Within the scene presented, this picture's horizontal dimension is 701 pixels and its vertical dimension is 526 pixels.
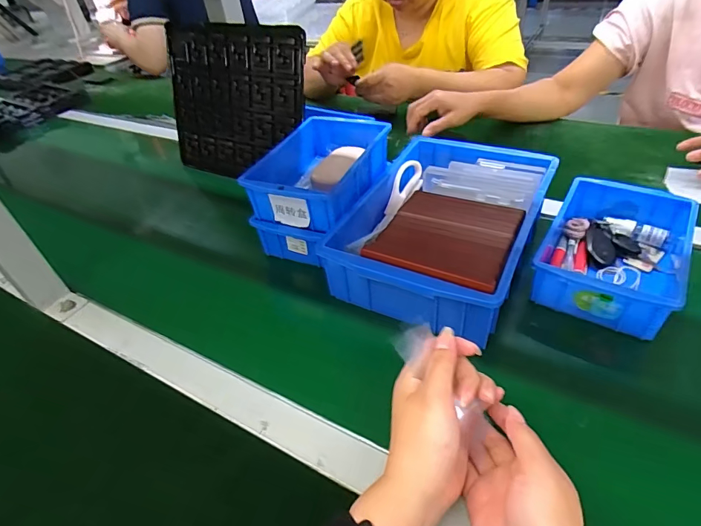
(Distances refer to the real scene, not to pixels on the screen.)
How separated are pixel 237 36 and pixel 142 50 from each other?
3.127 feet

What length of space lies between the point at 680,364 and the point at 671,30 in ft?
2.222

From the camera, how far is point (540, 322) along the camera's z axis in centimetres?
46.4

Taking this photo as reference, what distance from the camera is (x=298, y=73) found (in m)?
0.657

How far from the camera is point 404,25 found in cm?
111.0

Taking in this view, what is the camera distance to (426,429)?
0.288 metres

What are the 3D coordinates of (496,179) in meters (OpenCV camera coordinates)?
(0.187, -0.107, 0.532)

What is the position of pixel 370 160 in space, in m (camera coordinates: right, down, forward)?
(0.027, -0.138, 0.563)

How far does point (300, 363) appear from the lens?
2.286 feet

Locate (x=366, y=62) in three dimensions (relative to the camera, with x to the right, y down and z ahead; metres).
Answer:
(0.042, -0.527, 1.090)

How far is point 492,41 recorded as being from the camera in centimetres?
91.2

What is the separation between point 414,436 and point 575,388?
22.8 centimetres

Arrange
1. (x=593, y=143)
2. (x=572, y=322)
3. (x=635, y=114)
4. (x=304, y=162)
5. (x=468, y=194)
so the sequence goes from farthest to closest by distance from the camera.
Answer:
(x=635, y=114), (x=593, y=143), (x=304, y=162), (x=468, y=194), (x=572, y=322)

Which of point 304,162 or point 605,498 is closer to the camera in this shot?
point 605,498

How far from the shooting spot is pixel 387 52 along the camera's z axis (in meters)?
1.047

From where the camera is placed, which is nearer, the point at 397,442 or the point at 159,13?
the point at 397,442

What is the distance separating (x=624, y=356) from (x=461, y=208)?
230 mm

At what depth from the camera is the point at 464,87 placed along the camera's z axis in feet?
2.851

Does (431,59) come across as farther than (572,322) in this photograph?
Yes

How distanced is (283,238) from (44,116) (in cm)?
109.3

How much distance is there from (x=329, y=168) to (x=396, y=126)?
0.332 m

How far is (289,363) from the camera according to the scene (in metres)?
0.688

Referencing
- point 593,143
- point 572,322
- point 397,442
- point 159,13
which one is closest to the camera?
point 397,442
